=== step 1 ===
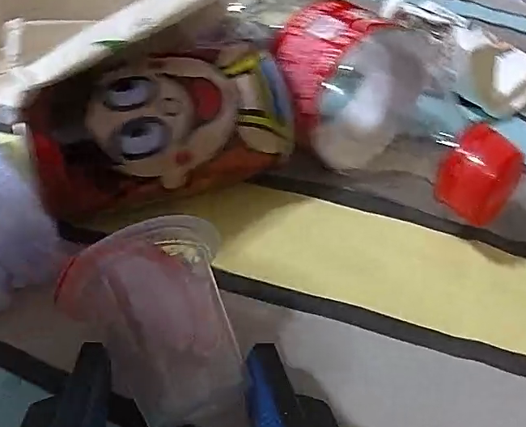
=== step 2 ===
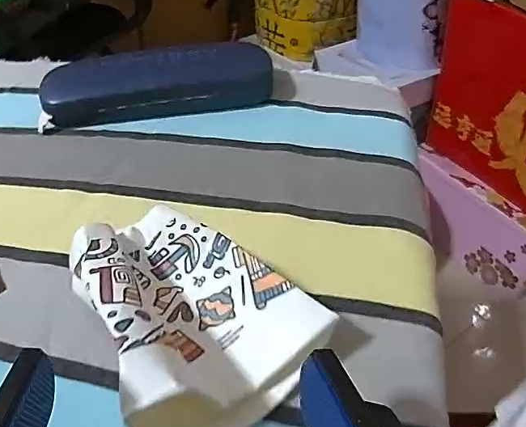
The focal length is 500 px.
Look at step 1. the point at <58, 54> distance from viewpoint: 12.2 cm
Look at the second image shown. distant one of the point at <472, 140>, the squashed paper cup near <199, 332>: the point at <472, 140>
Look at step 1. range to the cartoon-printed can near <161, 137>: 14.1 cm
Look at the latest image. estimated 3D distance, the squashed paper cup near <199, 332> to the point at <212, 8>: 97.4 cm
